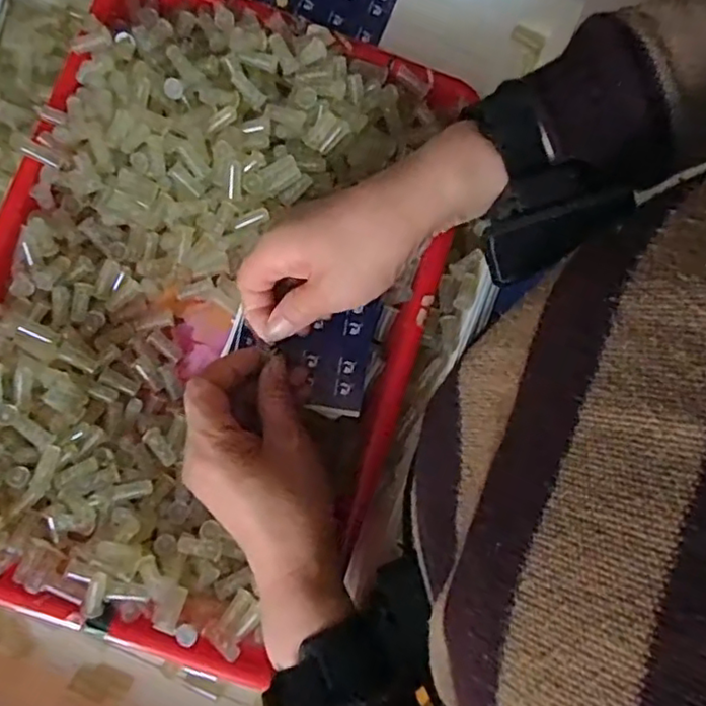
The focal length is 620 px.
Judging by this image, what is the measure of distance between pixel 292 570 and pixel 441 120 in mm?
291

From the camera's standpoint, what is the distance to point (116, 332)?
38.7 cm

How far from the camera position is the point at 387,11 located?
45.1cm

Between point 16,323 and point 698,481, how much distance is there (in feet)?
1.138

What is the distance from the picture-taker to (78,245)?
38.0 cm

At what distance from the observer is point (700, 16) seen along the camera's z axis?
0.915 feet

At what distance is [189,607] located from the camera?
362 millimetres

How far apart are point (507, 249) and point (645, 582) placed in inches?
6.59

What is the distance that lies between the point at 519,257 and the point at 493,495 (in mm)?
121

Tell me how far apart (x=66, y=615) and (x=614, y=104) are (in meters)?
0.387

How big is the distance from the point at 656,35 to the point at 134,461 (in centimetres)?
35.3

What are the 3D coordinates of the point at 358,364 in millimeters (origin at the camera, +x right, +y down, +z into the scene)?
(3, 6, 391)

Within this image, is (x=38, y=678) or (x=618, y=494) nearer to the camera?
(x=618, y=494)

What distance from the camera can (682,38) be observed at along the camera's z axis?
11.05 inches

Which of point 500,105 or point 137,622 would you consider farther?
point 137,622

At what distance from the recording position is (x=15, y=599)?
346mm

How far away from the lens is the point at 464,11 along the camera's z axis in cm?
46.1

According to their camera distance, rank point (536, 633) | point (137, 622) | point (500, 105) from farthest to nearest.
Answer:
point (137, 622)
point (500, 105)
point (536, 633)

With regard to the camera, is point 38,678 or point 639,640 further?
point 38,678

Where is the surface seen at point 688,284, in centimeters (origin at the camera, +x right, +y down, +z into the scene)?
(10.5, -2.2, 19.7)

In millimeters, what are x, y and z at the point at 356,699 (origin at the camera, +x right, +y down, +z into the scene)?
(1, 153, 286)

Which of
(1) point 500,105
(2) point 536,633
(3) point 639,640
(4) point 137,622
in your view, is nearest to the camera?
(3) point 639,640

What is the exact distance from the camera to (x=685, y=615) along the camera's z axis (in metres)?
0.162
